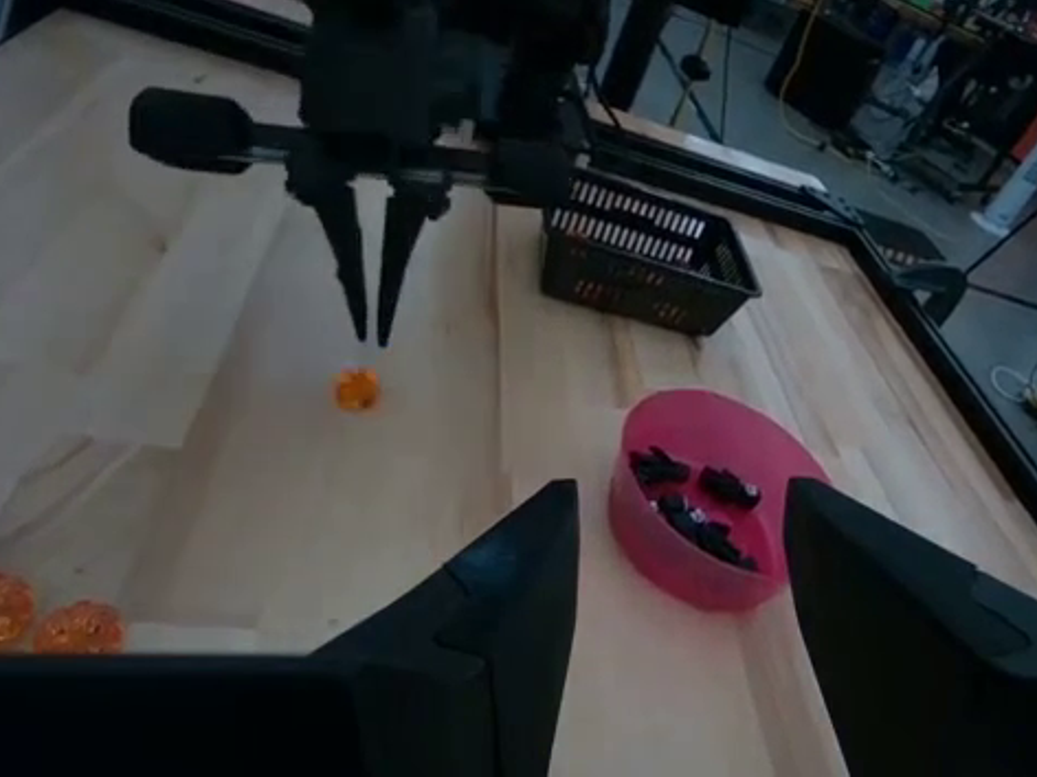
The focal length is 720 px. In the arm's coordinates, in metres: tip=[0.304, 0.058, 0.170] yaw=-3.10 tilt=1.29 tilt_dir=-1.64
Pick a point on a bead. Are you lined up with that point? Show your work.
Bead: at (354, 391)
Spot straight below the gripper: below the picture
Gap right in the picture ≈ -0.081 m
Gap up in the picture ≈ 0.206 m
Picture right, in the arm's axes = (cos(yaw), sin(yaw)) = (cos(-3.10), sin(-3.10)) = (-0.999, -0.042)
Picture up, in the arm's axes = (-sin(yaw), cos(yaw)) = (0.042, -0.999)
Move = gap right × picture right + gap up × picture up = -0.081 × (-0.999, -0.042) + 0.206 × (0.042, -0.999) = (0.090, -0.202) m
Target = tip + move = (0.304, 0.058) + (0.090, -0.202) = (0.394, -0.144) m
Distance to move = √(0.090² + (-0.202)²) = 0.221 m
Lined up (within 0.02 m)? 0.221 ≥ 0.02, so no
